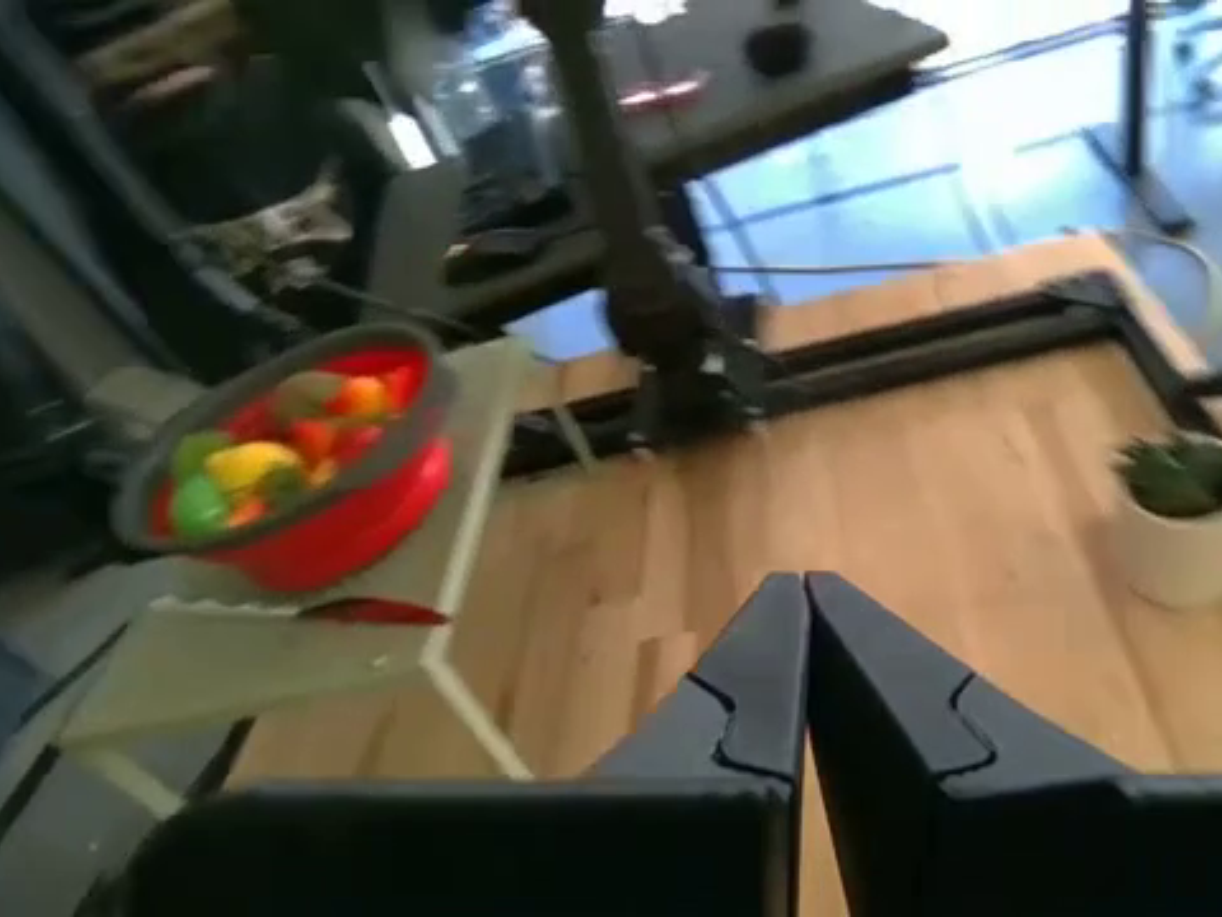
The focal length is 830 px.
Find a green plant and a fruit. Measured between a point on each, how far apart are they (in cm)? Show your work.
Green plant: pixel (1179, 472), depth ≈ 46.7 cm
Fruit: pixel (240, 462), depth ≈ 45.8 cm
Difference in the image plane ≈ 53.1 cm
Depth difference = 46.7 - 45.8 = 0.9 cm
Distance = √(difference in the image plane² + depth difference²) = √(53.1² + 0.9²) = 53.1 cm
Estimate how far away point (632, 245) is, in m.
0.650
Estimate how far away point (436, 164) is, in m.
1.357
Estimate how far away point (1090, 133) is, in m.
2.861
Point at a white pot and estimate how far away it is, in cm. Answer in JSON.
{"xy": [1185, 556], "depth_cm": 46.2}
